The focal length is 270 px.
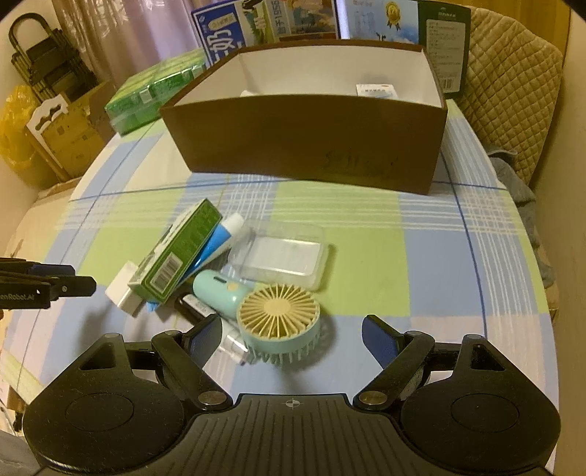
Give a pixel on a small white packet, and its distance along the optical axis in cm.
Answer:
(377, 89), 37.2 cm

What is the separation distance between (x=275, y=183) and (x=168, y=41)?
1.58 meters

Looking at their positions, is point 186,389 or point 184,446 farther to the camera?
point 186,389

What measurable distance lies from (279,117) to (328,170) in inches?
3.47

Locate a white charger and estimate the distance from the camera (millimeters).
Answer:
(122,287), 258 millimeters

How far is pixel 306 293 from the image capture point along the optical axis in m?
0.22

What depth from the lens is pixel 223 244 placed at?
0.28m

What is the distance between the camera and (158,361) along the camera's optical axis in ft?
0.27

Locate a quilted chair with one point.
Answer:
[513, 80]

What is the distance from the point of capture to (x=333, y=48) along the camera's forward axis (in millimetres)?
370

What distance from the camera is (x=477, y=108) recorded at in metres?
0.51

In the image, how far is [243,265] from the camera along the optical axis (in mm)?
269

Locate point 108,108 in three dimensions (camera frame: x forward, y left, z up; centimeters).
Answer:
(47.6, 43.5, 34.6)

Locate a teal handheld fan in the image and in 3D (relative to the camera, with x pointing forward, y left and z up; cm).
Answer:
(277, 322), at (19.1, 1.0, -4.9)

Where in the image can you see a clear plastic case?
[284, 258]

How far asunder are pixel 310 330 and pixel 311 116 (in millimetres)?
205

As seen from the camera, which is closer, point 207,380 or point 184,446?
point 184,446

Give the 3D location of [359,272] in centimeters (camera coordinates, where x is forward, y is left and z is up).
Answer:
(25.8, -6.5, -1.8)

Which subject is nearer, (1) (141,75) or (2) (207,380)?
(2) (207,380)

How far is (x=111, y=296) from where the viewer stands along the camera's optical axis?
10.07 inches

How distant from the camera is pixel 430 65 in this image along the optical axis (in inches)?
10.79

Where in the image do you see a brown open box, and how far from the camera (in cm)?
[303,143], 29.0 cm

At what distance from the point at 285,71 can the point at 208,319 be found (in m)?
0.49
